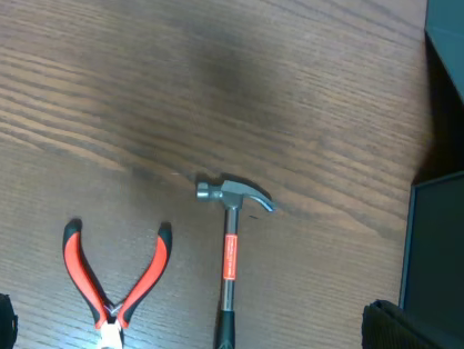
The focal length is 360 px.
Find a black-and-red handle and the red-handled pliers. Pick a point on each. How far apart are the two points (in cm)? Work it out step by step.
Black-and-red handle: at (148, 281), depth ≈ 27.7 cm
Red-handled pliers: at (111, 315), depth ≈ 27.6 cm
Gap in the image plane ≈ 3.8 cm
Depth gap = 27.7 − 27.6 = 0.1 cm
Total distance = √(gap in the image plane² + depth gap²) = √(3.8² + 0.1²) = 3.8 cm
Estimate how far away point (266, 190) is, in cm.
31.1
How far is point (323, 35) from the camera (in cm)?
34.3
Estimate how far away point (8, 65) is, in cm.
30.9
